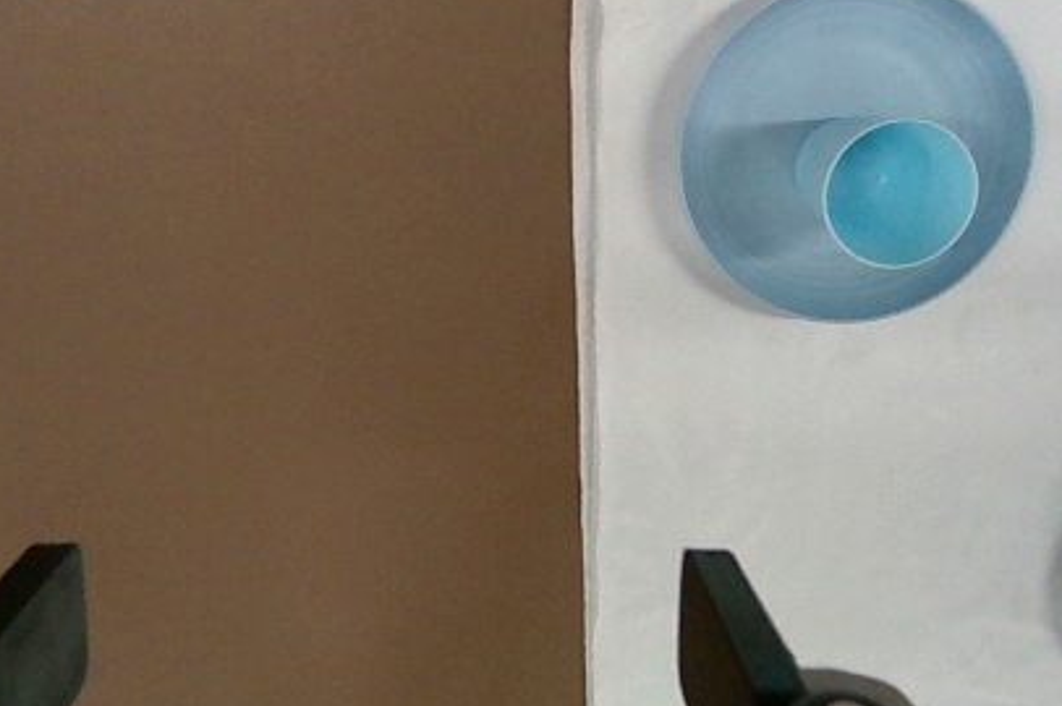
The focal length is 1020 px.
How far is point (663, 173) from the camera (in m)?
0.596
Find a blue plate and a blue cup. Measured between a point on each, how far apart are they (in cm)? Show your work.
Blue plate: pixel (864, 43), depth ≈ 57.2 cm
Blue cup: pixel (888, 181), depth ≈ 55.5 cm
Offset across the image ≈ 7.9 cm
Depth offset = 57.2 − 55.5 = 1.7 cm
Total distance = √(offset across the image² + depth offset²) = √(7.9² + 1.7²) = 8.1 cm
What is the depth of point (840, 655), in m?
0.656
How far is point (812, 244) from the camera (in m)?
0.595
